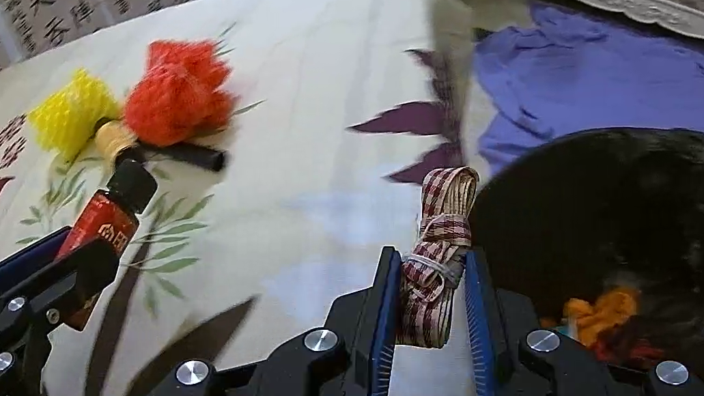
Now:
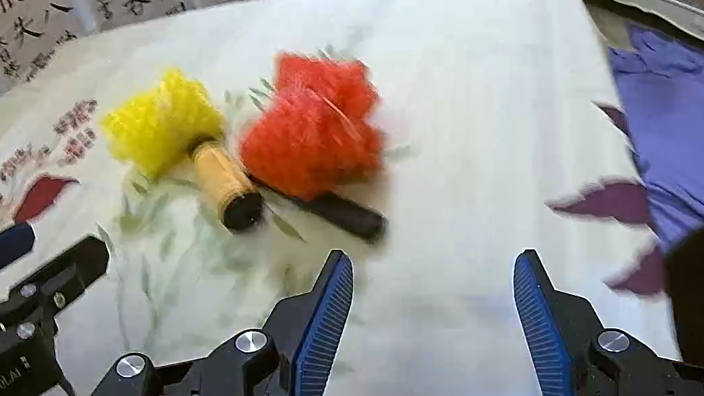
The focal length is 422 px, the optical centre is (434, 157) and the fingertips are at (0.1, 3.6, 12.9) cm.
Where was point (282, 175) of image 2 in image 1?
[150, 132]
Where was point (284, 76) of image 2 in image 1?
[151, 58]
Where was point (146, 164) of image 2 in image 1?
[65, 149]
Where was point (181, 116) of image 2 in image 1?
[88, 105]
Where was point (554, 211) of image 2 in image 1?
[354, 132]
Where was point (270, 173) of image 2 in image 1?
[142, 132]
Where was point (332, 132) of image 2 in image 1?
[184, 94]
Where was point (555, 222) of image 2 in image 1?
[355, 140]
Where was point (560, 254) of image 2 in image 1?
[353, 162]
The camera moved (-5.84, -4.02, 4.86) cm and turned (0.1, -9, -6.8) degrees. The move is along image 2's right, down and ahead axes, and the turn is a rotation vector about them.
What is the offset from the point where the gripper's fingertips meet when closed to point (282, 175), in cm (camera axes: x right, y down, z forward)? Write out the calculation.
Same point in image 1: (150, 132)
Lens distortion: too large to triangulate
Depth ≈ 17.2 cm
Right of the camera ≈ -6.5 cm
Down from the camera ≈ 0.7 cm
Offset = (right, down, depth) - fingertips = (-6.5, 0.7, 17.2) - (0.1, 3.6, 12.9) = (-6.6, -2.9, 4.3) cm
Between the fingers? no
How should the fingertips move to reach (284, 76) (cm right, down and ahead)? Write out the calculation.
Same point in image 1: (151, 58)
Lens distortion: too large to triangulate
Depth ≈ 18.1 cm
Right of the camera ≈ -6.8 cm
Down from the camera ≈ -3.7 cm
Offset = (right, down, depth) - fingertips = (-6.8, -3.7, 18.1) - (0.1, 3.6, 12.9) = (-6.9, -7.3, 5.2) cm
Between the fingers? no
